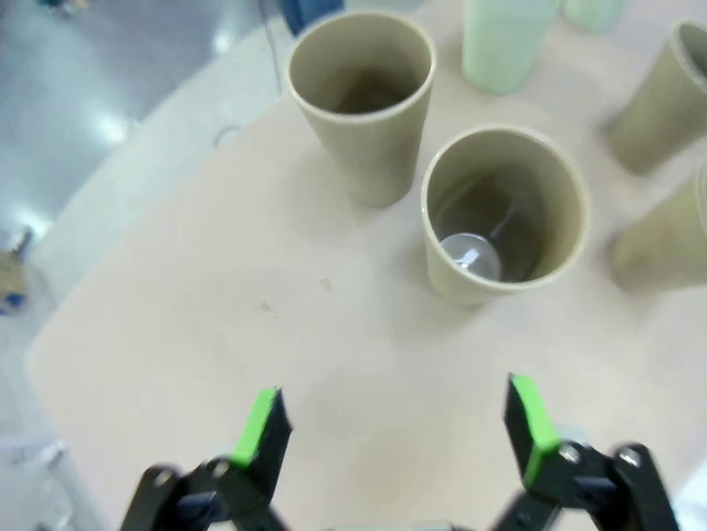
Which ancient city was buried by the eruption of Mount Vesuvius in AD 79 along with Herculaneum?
Pompeii
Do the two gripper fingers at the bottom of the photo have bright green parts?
Yes, both gripper fingers have bright green parts.
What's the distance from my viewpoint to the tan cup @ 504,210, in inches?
The tan cup @ 504,210 is at a depth of 10.9 inches.
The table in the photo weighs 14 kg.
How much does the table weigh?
The table weighs 14 kg.
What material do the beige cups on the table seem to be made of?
Probably plastic
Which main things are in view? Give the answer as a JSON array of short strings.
["beige cups", "pale green cups", "light-coloured table", "gripper fingers", "grey floor"]
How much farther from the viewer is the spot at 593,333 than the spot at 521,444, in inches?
The range offset of the spot at 593,333 beyond the spot at 521,444 is 8.2 inches.
